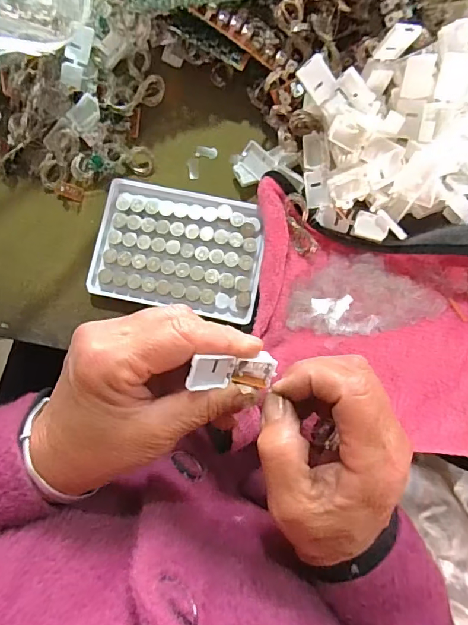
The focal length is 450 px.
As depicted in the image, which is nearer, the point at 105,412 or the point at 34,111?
the point at 105,412

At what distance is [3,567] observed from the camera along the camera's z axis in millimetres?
203

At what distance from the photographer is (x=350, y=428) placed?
227mm

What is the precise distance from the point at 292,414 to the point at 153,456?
0.077m

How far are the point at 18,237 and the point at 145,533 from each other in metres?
0.258

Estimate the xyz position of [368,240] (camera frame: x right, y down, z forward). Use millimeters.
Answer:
(102, -55, 349)

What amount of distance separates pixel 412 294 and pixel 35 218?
0.309 m

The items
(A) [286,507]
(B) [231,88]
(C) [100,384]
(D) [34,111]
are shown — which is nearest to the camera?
(C) [100,384]

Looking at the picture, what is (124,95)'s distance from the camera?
37.3cm

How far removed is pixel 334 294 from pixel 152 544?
0.215m

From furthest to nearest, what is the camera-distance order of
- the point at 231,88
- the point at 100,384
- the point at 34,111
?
1. the point at 231,88
2. the point at 34,111
3. the point at 100,384

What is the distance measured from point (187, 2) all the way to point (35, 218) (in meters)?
0.198

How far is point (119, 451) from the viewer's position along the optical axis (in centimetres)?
22.5

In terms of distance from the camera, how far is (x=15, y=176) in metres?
0.373

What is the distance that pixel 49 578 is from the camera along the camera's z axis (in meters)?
0.204

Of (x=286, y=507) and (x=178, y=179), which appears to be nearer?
(x=286, y=507)

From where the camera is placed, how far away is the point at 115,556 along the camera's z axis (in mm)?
228

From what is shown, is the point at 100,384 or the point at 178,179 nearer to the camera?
the point at 100,384

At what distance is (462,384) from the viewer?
0.340 m

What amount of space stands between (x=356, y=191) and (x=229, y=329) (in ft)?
0.547

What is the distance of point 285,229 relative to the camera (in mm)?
341

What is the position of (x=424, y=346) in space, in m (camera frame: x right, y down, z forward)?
(0.143, 0.025, 0.345)

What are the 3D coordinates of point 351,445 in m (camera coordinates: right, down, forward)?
(0.059, 0.067, 0.227)
